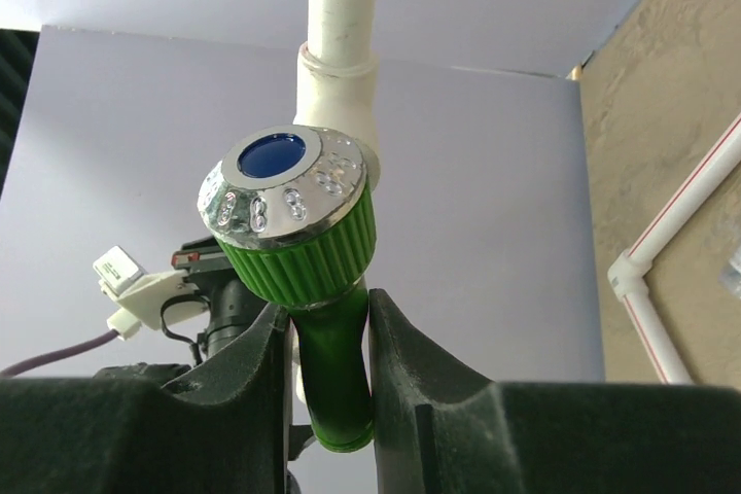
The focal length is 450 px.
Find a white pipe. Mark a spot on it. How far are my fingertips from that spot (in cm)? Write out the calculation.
Where the fingertips would meet: pixel (333, 300), depth ~ 15.0 cm
White pipe: pixel (338, 62), depth ~ 16.1 cm
Ahead = object depth - fingertip depth = 16.1 - 15.0 = 1.1 cm
Right of the fingertips ~ 0.1 cm
Down from the fingertips ~ -8.4 cm
Straight-line distance = sqrt(ahead**2 + right**2 + down**2) = sqrt(1.1**2 + 0.1**2 + (-8.4)**2) = 8.5 cm
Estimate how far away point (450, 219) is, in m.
0.68
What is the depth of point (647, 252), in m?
0.50
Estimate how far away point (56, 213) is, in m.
0.67
